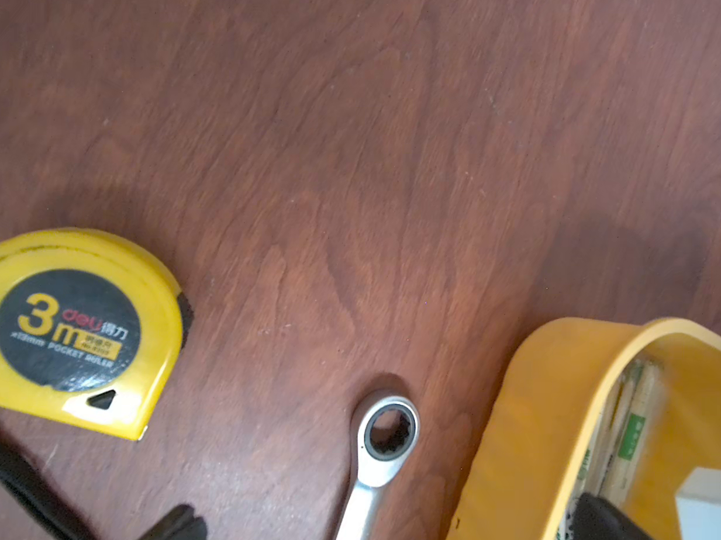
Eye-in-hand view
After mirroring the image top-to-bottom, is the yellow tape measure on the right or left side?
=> left
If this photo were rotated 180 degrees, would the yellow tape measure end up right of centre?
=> yes
